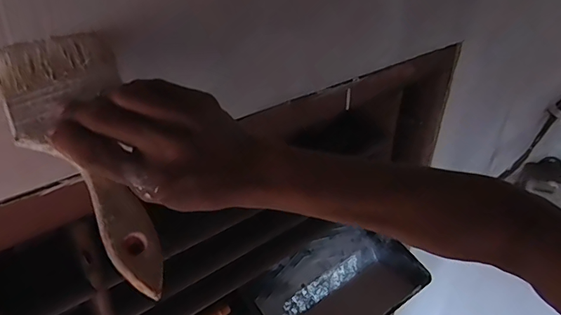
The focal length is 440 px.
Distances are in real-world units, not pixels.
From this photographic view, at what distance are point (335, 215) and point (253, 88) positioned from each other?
18.2 cm

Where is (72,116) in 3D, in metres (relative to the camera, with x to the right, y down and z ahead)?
(-0.124, -0.025, 0.261)

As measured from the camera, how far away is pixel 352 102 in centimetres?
57.6

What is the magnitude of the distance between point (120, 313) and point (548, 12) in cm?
85.2

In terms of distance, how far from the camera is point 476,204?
0.333m

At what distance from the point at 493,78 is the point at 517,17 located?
16.7cm

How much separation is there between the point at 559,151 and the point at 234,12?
90.9cm

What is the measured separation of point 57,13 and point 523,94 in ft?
3.143

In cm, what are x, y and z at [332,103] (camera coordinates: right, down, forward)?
(6.6, -6.9, 55.0)

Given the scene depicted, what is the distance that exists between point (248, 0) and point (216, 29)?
4.3 cm

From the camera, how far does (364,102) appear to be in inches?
23.58

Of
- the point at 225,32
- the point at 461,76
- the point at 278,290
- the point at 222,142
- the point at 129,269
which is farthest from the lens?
the point at 461,76

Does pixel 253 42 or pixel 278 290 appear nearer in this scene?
pixel 253 42

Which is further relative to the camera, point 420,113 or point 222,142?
point 420,113

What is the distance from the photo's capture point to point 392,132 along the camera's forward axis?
2.261ft

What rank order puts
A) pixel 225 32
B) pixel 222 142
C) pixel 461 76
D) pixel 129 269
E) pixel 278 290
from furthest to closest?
1. pixel 461 76
2. pixel 278 290
3. pixel 225 32
4. pixel 222 142
5. pixel 129 269

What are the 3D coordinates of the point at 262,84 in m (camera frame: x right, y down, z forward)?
(-0.018, -0.077, 0.455)

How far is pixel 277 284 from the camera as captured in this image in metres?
0.694

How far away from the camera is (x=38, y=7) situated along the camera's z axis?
11.35 inches

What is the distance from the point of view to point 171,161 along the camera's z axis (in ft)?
0.816

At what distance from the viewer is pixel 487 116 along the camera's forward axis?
3.347 feet

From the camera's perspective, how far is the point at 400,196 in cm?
32.6

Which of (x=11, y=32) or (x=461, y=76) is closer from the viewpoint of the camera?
(x=11, y=32)
